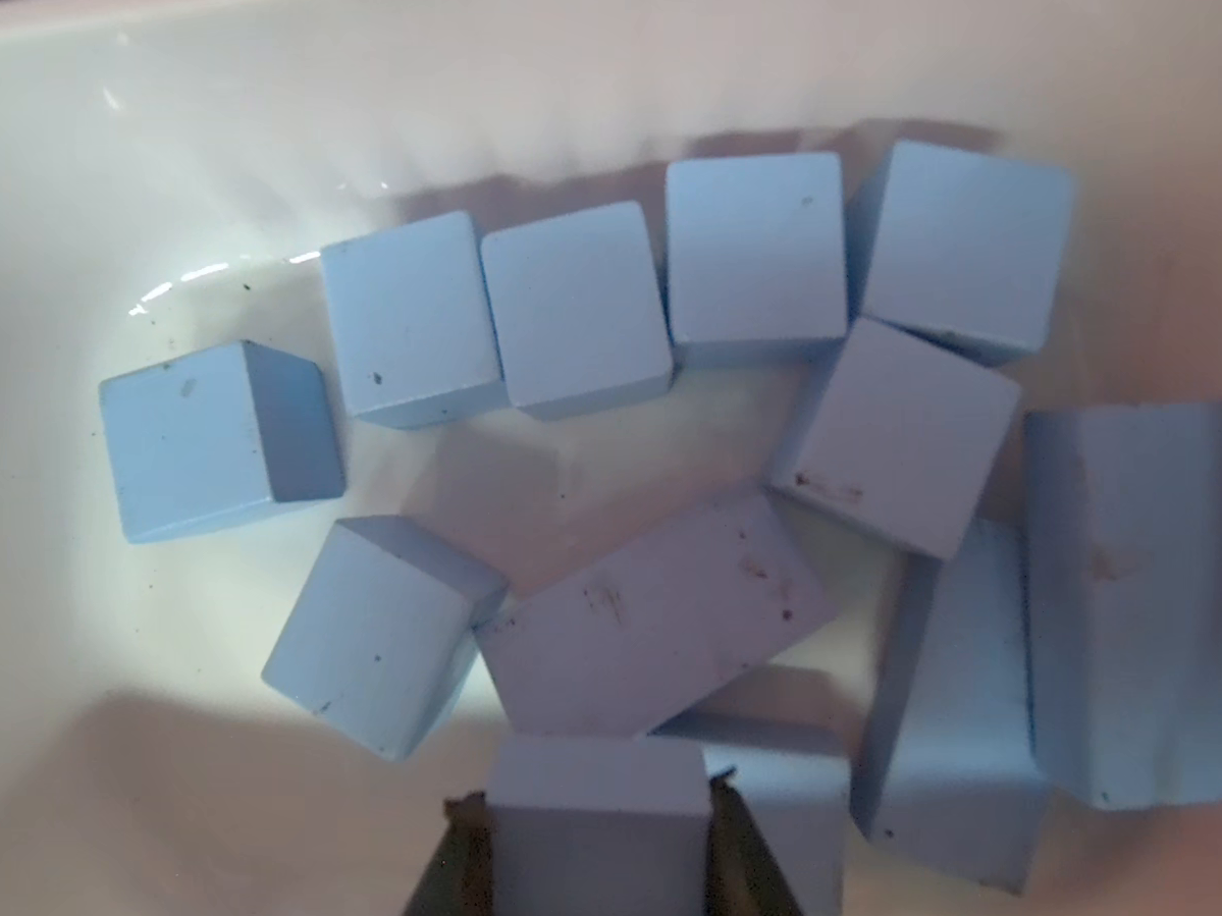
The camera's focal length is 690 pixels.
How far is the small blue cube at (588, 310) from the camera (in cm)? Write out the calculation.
Real size ≈ 2.9 cm
Opposite edges: (496, 329), (661, 296)
Apparent size = sqrt((661 - 496)^2 + (329 - 296)^2) = 168 px
Distance from the camera = focal length * real size / apparent size = 690 * 2.9 / 168 = 11.9 cm
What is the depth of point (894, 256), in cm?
11.5
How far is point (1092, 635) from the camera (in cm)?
10.9
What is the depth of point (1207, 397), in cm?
11.4
